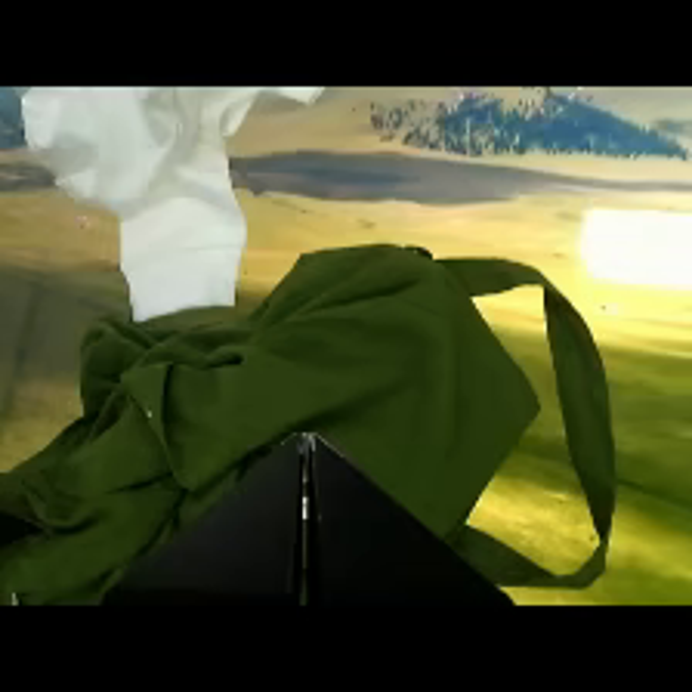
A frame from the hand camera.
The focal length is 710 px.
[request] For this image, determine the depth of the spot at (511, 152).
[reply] roughly 476 millimetres
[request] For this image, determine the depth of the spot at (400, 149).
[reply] roughly 511 millimetres
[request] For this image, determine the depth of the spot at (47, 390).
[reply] roughly 603 millimetres
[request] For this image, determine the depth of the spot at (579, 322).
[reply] roughly 438 millimetres
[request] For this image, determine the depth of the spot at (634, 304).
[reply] roughly 425 millimetres
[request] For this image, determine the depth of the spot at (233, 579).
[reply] roughly 101 millimetres
